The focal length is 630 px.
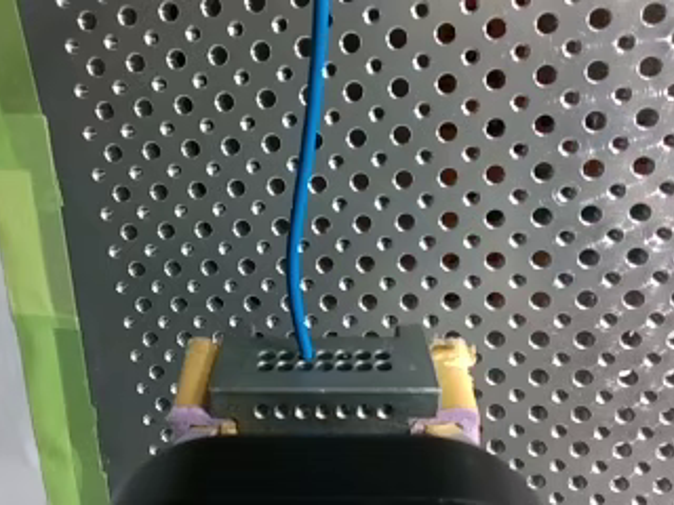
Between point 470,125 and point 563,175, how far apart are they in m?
0.05

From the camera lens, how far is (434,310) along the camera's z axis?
0.31 metres

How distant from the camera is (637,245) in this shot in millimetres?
285

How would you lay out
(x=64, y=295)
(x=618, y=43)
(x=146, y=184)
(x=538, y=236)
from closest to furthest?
1. (x=618, y=43)
2. (x=538, y=236)
3. (x=146, y=184)
4. (x=64, y=295)

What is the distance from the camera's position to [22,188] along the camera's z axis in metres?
0.32

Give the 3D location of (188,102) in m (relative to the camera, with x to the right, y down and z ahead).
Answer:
(-0.070, -0.071, 0.301)

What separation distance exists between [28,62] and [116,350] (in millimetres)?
153

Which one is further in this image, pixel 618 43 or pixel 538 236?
pixel 538 236

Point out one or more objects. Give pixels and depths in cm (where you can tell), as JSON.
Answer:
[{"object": "dark connector", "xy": [323, 381]}, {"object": "tape", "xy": [28, 261], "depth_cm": 33.7}, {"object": "blue cable", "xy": [304, 190]}]

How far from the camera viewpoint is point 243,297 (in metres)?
0.32

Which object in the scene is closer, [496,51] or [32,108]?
[496,51]

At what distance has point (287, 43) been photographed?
28.1 centimetres

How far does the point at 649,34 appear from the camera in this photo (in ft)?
0.85

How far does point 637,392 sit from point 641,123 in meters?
0.13

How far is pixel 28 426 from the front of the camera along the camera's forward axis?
37.5 centimetres

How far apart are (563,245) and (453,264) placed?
0.05 metres

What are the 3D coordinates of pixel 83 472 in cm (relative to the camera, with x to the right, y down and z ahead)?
(-15.3, 13.3, 37.6)

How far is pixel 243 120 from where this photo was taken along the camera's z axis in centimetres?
29.6
